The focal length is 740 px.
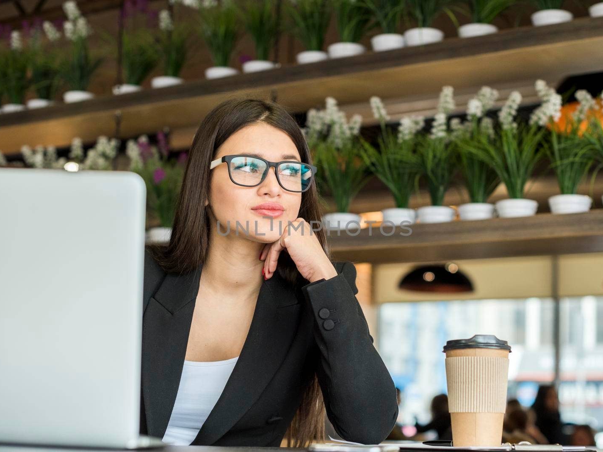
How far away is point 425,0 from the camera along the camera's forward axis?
10.1ft

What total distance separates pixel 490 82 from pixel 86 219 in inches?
104

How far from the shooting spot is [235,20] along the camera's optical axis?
11.7ft

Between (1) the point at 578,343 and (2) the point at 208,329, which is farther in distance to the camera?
(1) the point at 578,343

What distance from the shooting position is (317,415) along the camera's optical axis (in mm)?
1731

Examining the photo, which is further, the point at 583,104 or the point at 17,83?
the point at 17,83

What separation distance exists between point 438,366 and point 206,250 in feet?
29.8

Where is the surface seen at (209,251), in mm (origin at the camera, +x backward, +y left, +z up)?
(-1744, 216, -59)

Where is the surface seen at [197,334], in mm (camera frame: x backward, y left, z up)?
(-1635, 229, -239)

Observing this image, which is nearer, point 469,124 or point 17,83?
point 469,124

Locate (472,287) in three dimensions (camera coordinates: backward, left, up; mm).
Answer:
(-7174, -1668, -596)

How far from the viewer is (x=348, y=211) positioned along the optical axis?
128 inches

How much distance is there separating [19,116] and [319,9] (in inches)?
70.7

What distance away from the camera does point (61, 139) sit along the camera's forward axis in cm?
421

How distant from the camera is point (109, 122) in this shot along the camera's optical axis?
3897 millimetres

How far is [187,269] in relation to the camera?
1.68 meters

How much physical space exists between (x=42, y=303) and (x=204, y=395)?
802 millimetres

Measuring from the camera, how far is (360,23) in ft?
10.5

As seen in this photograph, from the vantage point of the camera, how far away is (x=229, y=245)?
66.5 inches

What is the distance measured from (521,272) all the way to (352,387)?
8.76m

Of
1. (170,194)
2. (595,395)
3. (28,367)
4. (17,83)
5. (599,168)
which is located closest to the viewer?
(28,367)

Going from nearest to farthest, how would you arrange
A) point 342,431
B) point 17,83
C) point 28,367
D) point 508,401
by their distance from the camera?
point 28,367 < point 342,431 < point 17,83 < point 508,401

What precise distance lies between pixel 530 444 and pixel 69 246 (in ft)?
2.64
